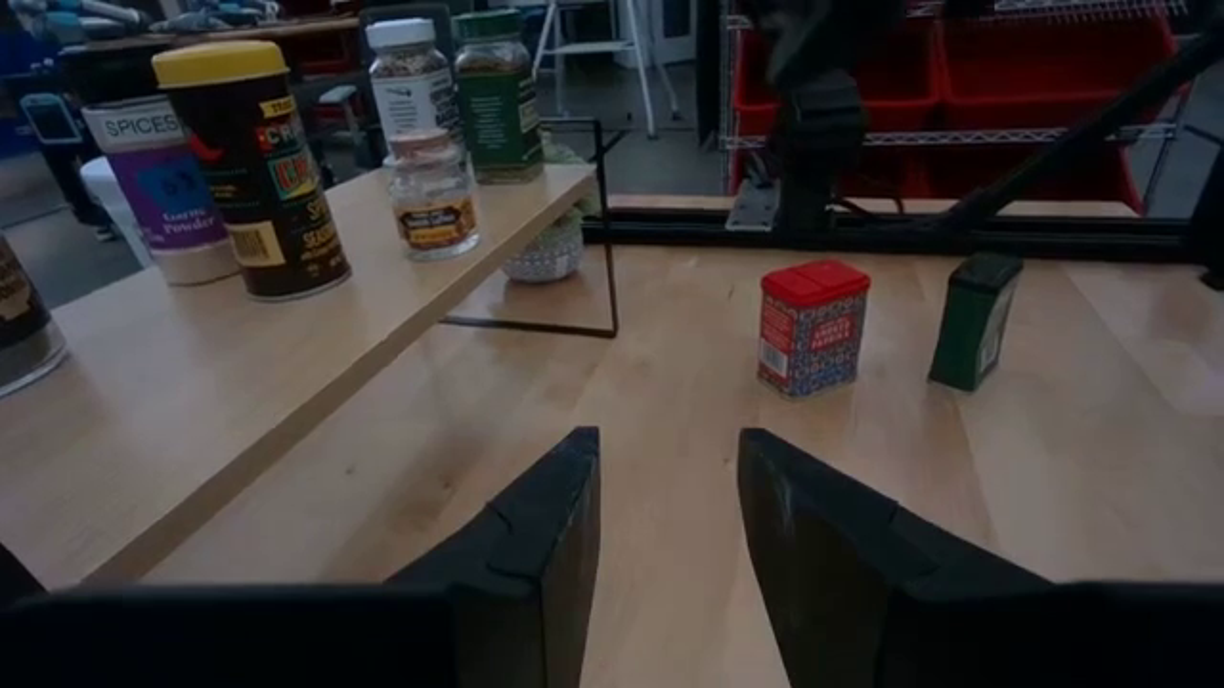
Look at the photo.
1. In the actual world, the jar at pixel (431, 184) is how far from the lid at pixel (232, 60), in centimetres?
My estimate is 9.5 cm.
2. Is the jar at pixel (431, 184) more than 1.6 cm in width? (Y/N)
Y
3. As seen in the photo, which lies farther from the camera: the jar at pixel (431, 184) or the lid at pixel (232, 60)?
The jar, by depth.
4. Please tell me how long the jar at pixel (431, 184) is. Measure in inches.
Roughly 2.5 in at its longest.
